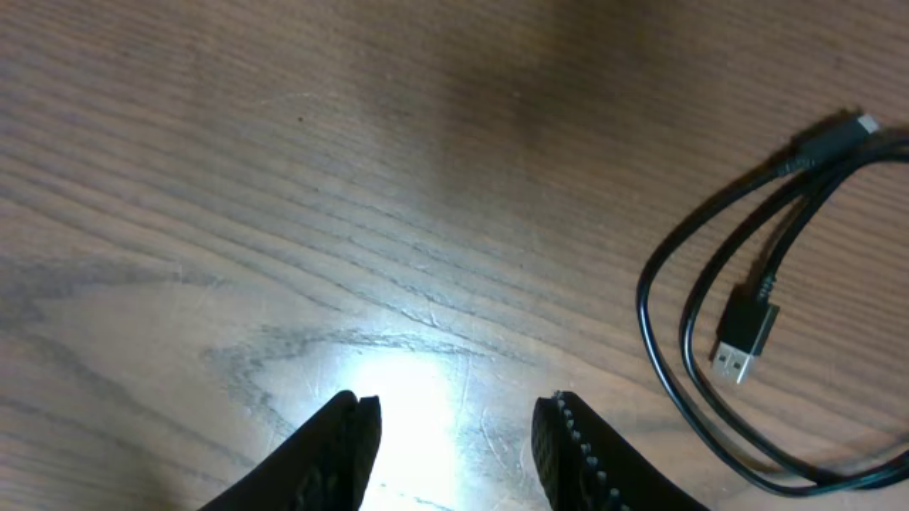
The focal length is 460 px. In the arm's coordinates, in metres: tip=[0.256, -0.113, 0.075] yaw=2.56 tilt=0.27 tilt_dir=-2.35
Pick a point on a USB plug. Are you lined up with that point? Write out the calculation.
USB plug: pixel (746, 324)
Going straight down, the gripper lands at: (443, 301)
Error right in the image ≈ 0.120 m
Error up in the image ≈ -0.008 m
Image right, in the arm's axes = (cos(yaw), sin(yaw)) = (cos(2.56), sin(2.56)) = (-0.836, 0.549)
Image up, in the arm's axes = (-sin(yaw), cos(yaw)) = (-0.549, -0.836)
Move = error right · image right + error up · image up = 0.120 · (-0.836, 0.549) + (-0.008) · (-0.549, -0.836) = (-0.096, 0.073) m
Target = tip + move = (0.256, -0.113) + (-0.096, 0.073) = (0.160, -0.040) m
Distance to move = √((-0.096)² + 0.073²) = 0.121 m
Lined up (within 0.02 m)? 0.121 ≥ 0.02, so no
